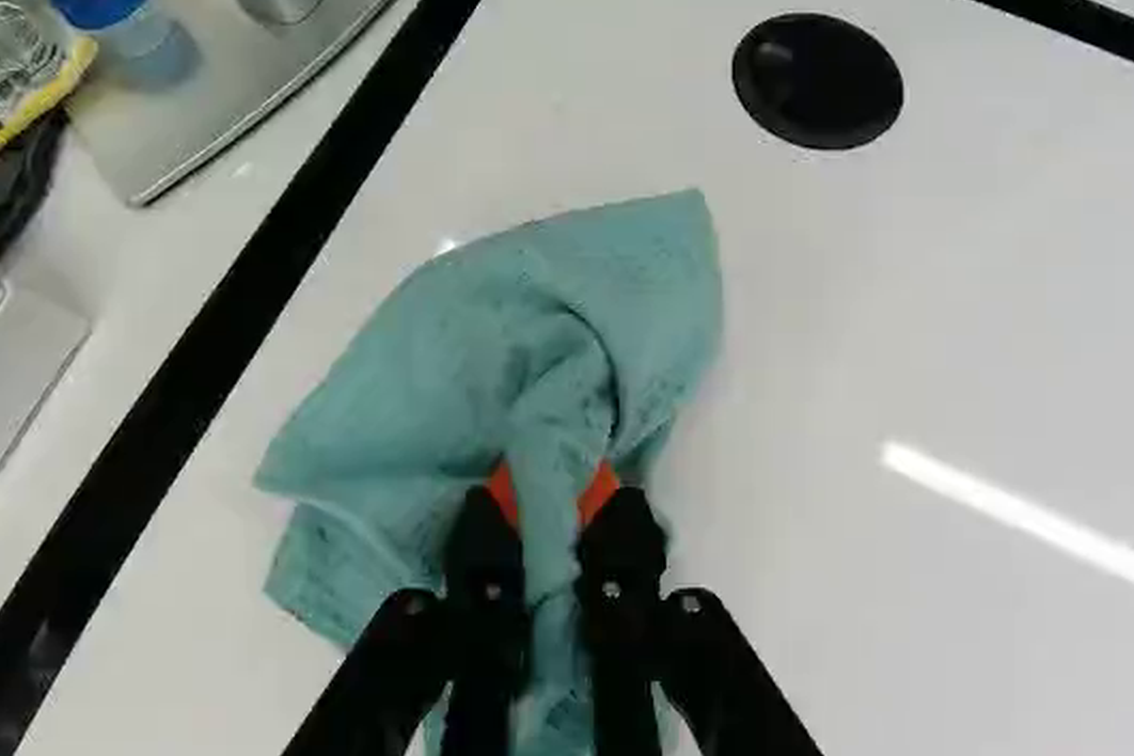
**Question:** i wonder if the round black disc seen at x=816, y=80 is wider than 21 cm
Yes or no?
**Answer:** no

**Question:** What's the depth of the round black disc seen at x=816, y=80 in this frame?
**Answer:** 26.4 cm

